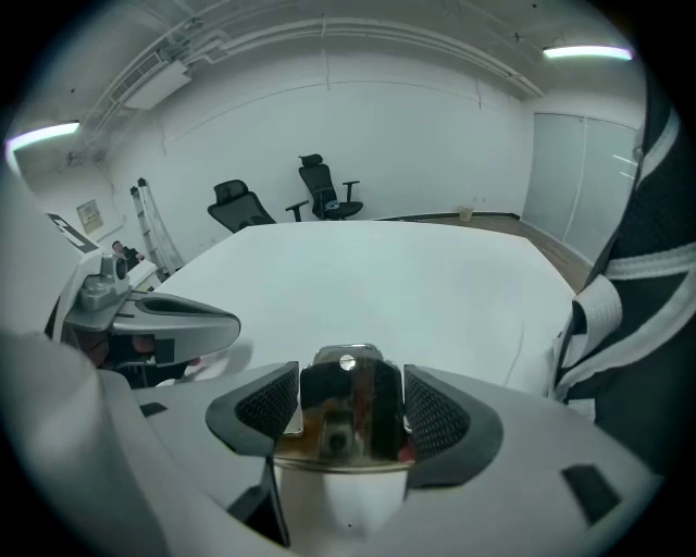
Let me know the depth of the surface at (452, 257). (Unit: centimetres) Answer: That's 24.0 cm.
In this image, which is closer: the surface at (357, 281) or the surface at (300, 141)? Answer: The surface at (357, 281) sits closer.
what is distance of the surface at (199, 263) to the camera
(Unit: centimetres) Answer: Close to 37.5 cm.
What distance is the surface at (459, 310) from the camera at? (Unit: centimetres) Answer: Approximately 15.9 cm.
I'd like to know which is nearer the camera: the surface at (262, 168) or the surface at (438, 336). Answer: The surface at (438, 336) is the nearer one.
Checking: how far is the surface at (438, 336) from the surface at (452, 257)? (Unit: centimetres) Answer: About 16.1 cm, straight-line.
